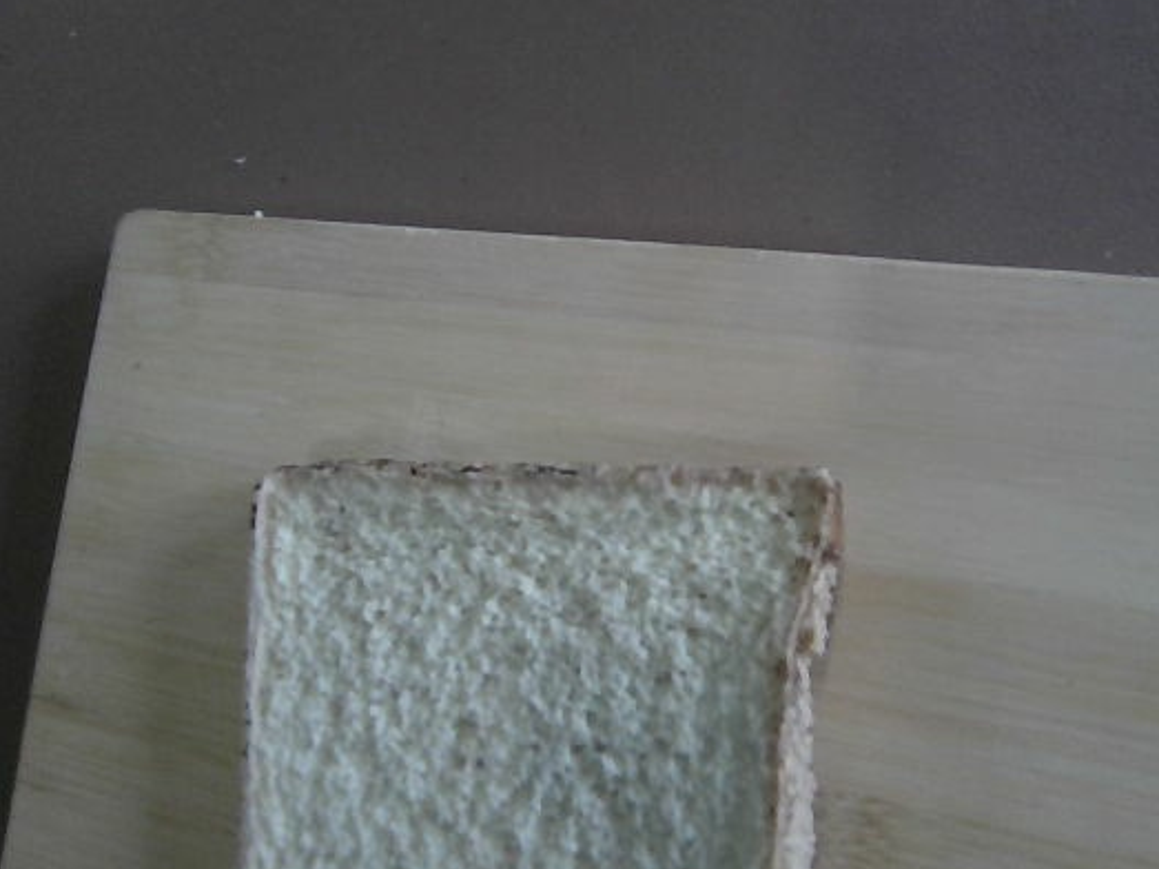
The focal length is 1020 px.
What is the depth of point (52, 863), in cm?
21.1
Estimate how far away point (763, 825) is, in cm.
14.7
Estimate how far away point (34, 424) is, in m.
0.243
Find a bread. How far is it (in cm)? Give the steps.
Position in the image: (530, 710)
Edge pixels: (249, 716), (810, 728)
Size in pixels = √((810 − 249)² + (728 − 716)²) = 561 px
Actual size ≈ 8.6 cm
Distance = focal length × actual size ÷ size in pixels = 1020 × 8.6 ÷ 561 = 15.6 cm
